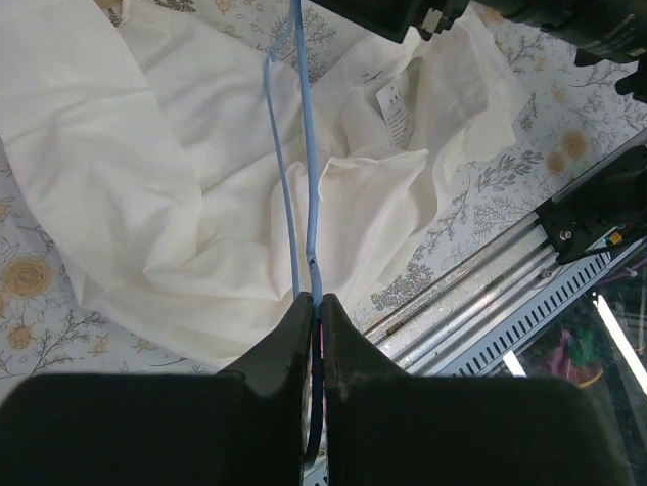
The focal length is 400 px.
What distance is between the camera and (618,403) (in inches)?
20.65

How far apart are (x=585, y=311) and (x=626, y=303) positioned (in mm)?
71

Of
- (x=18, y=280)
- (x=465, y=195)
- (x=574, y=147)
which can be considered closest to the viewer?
(x=18, y=280)

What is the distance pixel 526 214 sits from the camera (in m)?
0.501

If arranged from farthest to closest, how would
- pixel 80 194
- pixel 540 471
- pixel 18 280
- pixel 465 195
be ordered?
pixel 465 195 > pixel 18 280 > pixel 80 194 > pixel 540 471

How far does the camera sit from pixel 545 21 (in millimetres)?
198

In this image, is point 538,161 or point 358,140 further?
point 538,161

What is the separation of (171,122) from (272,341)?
1.160 ft

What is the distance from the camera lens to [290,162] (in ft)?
1.394

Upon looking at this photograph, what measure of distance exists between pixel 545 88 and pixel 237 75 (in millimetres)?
393

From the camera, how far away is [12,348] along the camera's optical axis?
36.0cm

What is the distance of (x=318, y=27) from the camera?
44.2cm

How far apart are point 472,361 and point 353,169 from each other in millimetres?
284

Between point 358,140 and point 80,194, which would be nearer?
point 80,194

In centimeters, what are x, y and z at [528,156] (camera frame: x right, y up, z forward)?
(26.3, 11.1, 50.4)

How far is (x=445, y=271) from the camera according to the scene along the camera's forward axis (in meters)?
0.469

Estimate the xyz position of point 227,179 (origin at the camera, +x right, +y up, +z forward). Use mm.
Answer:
(-93, 61, 387)

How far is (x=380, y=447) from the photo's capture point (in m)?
0.031

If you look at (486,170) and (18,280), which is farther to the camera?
(486,170)

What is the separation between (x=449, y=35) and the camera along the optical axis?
400mm

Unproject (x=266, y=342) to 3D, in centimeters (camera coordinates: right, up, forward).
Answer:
(-1.4, -2.4, 9.4)

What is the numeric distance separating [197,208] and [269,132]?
119mm

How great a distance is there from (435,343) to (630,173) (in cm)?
31.1
